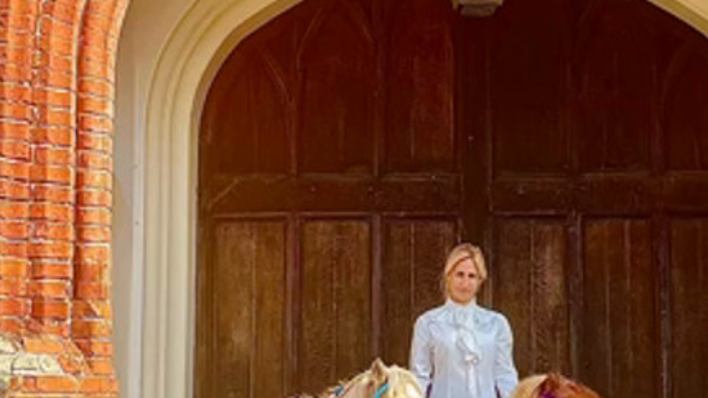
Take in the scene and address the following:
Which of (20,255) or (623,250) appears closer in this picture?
(20,255)

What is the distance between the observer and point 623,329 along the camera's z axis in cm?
803

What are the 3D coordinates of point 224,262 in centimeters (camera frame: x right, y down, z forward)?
(-78, 39, 827)

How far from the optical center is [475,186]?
8.18m

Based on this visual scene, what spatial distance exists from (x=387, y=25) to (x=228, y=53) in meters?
1.00

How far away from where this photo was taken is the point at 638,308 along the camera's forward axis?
8043 millimetres

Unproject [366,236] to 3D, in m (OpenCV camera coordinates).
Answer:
(0.08, 0.23, 8.22)

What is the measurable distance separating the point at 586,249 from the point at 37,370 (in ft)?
11.8

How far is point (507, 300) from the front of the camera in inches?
319

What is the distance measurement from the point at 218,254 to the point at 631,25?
9.58 feet

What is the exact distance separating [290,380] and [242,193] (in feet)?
3.87

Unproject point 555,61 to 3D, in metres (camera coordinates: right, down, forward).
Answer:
(1.25, -0.86, 8.33)

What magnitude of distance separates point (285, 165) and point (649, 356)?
8.20 feet

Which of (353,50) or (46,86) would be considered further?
(353,50)

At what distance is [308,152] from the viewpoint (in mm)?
8344

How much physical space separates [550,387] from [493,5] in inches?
74.4

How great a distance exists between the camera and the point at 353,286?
8.19 meters

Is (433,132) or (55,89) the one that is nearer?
(55,89)

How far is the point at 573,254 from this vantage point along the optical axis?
810 centimetres

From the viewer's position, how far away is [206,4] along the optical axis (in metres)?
7.97

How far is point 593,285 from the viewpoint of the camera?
8074mm
